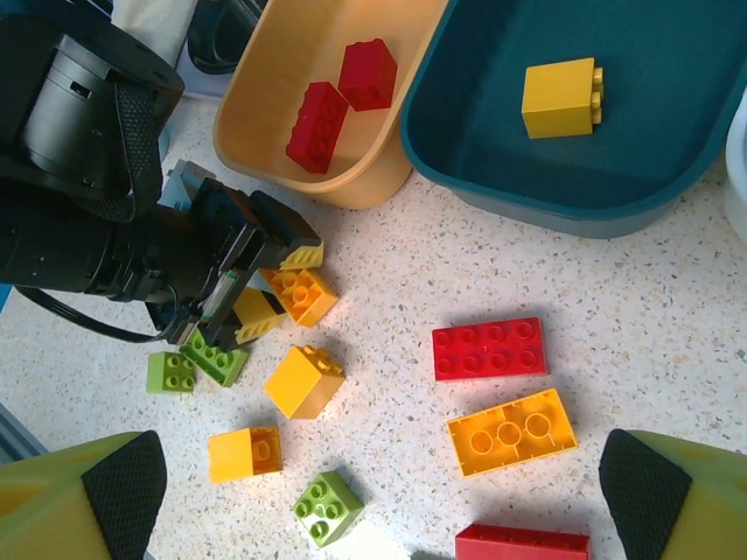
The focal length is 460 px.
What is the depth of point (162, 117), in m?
0.19
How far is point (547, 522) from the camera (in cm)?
24.5
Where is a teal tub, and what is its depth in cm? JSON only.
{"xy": [654, 140], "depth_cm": 26.5}
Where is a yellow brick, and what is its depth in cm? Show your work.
Location: (560, 98)
Opposite edges: (522, 101), (602, 95)
Span in pixels = sqrt((602 - 522)**2 + (101 - 95)**2) = 80 px
True span ~ 4.4 cm
Distance from the camera = focal length * true span / span in pixels = 460 * 4.4 / 80 = 25.3 cm
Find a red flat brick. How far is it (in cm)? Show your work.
Location: (491, 348)
Opposite edges: (433, 354), (544, 345)
Span in pixels = sqrt((544 - 433)**2 + (354 - 345)**2) = 111 px
True span ~ 6.4 cm
Distance from the camera = focal length * true span / span in pixels = 460 * 6.4 / 111 = 26.5 cm
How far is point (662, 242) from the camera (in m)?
0.25
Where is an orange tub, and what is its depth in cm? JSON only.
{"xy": [350, 187], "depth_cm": 29.6}
